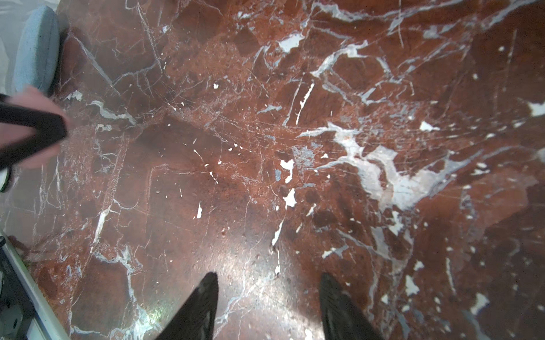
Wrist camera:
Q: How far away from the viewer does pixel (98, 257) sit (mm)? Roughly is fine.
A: approx. 209 mm
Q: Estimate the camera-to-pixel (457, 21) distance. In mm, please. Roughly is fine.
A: approx. 127 mm
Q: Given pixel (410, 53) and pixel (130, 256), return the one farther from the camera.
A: pixel (130, 256)
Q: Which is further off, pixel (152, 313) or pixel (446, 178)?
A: pixel (152, 313)
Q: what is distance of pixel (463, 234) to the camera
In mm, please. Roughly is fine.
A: approx. 109 mm
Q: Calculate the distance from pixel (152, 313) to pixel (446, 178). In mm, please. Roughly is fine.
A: approx. 242 mm
